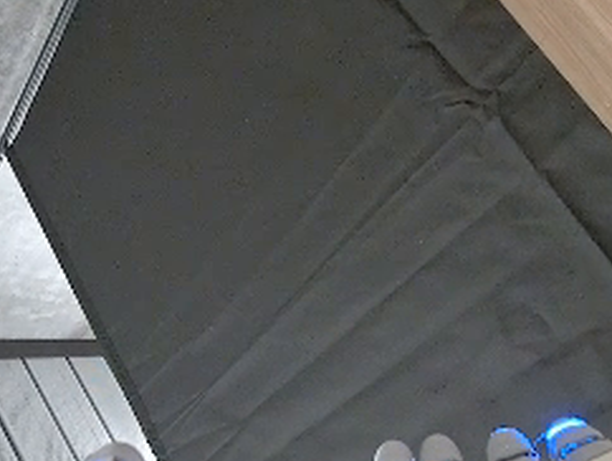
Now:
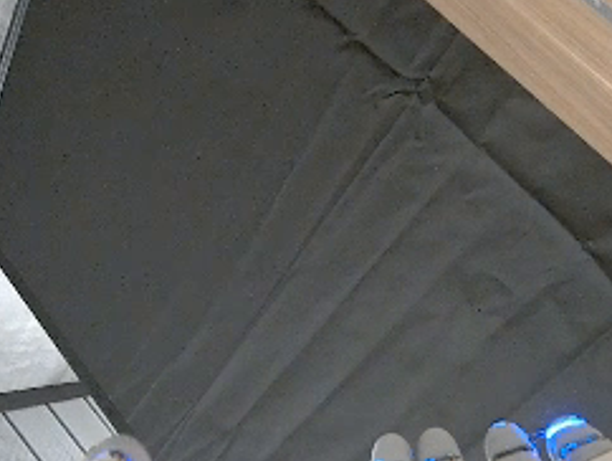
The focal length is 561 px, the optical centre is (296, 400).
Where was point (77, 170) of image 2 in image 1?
[124, 131]
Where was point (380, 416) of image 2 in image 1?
[394, 434]
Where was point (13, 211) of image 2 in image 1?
[57, 162]
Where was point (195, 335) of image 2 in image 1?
[219, 318]
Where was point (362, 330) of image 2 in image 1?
[389, 342]
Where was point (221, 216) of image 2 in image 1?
[262, 201]
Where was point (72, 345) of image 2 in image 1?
[96, 309]
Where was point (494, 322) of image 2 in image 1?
[527, 358]
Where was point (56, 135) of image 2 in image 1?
[109, 91]
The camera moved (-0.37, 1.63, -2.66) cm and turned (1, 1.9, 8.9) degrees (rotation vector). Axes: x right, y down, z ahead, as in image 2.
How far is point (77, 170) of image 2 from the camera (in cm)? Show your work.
Match in image 1: (124, 131)
Lens distortion: small, but non-square pixels can throw off triangulation
Estimated depth ≈ 111.3 cm
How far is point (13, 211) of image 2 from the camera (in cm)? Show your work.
Match in image 1: (57, 162)
Lens distortion: small, but non-square pixels can throw off triangulation
Estimated depth ≈ 122.9 cm
